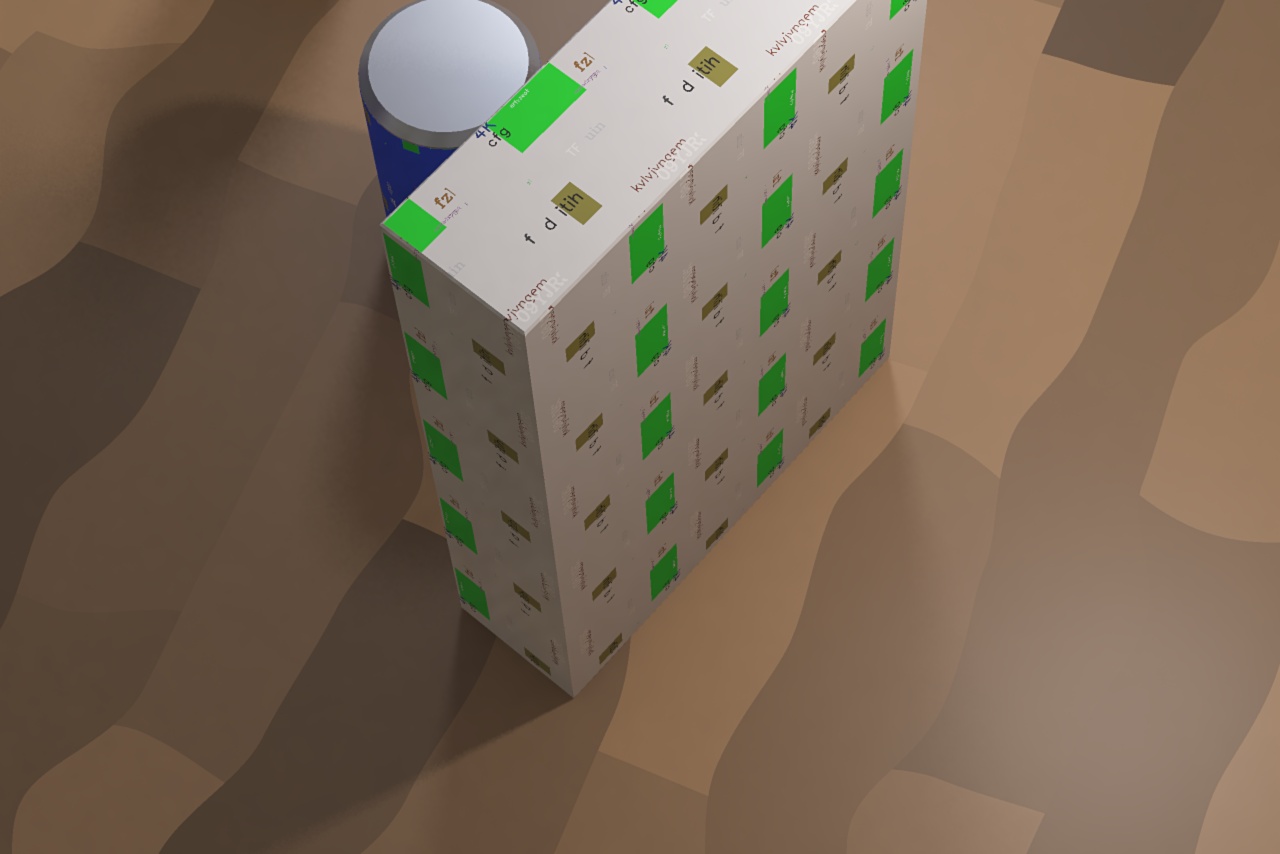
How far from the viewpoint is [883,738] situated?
41.79 inches

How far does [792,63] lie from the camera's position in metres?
0.85

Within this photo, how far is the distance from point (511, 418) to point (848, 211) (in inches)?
6.43

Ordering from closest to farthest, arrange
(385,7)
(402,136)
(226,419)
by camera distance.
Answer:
(402,136)
(226,419)
(385,7)

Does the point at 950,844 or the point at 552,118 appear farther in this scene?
the point at 950,844

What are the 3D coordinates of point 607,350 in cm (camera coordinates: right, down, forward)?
(-1.0, -2.3, 87.6)

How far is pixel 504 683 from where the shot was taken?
1075 millimetres

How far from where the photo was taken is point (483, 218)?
832 mm

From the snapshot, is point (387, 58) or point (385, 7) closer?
point (387, 58)

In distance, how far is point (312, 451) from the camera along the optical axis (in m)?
1.12

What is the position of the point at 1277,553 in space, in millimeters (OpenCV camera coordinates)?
(238, 47, 1089)

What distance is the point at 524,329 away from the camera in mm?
816

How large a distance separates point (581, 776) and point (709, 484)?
0.12 meters

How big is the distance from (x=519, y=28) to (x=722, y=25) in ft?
0.69

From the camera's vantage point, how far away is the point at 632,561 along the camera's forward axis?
3.365 feet

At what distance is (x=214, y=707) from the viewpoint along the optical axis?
1.07m

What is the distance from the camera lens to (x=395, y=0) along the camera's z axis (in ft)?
3.97

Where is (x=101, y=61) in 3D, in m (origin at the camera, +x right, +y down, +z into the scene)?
(-0.222, -0.150, 1.201)

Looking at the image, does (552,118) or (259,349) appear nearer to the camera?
(552,118)

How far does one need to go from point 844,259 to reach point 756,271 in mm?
75

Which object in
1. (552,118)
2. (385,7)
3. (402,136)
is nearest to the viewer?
(552,118)

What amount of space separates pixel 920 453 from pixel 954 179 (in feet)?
0.40

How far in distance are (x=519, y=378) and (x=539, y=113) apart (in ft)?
0.25
